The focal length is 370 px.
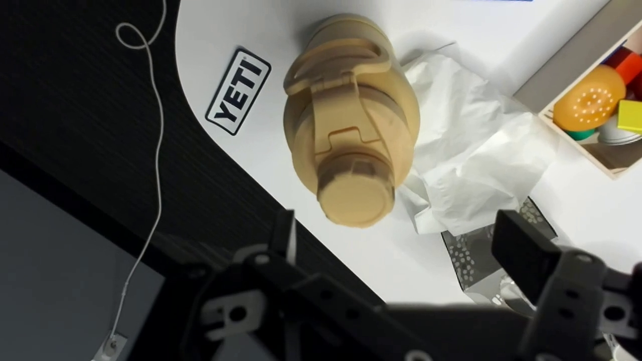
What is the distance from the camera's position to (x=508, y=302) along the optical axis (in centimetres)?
43.6

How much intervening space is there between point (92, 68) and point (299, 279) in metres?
1.466

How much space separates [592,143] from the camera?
44.2 centimetres

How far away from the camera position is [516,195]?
43.2 cm

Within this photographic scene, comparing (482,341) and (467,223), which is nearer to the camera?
(482,341)

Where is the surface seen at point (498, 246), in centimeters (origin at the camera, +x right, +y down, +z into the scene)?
(7.3, 2.8, 15.5)

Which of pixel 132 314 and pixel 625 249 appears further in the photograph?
pixel 132 314

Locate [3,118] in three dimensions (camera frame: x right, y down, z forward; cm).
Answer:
(-118.8, -23.5, 137.0)

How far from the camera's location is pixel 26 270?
115.1cm

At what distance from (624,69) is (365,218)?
375 millimetres

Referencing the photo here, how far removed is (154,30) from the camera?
1.188m

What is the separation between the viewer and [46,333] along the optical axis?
1.057 meters

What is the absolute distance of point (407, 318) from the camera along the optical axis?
0.300ft

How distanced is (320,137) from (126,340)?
50.50 inches

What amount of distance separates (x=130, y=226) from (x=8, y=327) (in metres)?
0.608

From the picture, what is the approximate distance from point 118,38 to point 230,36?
103.4 cm

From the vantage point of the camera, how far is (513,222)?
5.58 inches

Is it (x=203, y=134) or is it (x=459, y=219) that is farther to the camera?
(x=203, y=134)

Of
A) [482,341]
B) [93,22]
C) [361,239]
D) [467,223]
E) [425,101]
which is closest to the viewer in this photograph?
[482,341]

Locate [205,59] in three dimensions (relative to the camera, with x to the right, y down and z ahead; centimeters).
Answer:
(-13.4, -13.8, 41.7)

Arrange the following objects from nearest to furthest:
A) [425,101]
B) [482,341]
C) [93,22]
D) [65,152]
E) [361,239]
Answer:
[482,341] → [425,101] → [361,239] → [93,22] → [65,152]

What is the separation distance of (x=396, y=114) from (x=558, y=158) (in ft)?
1.228

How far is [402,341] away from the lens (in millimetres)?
74
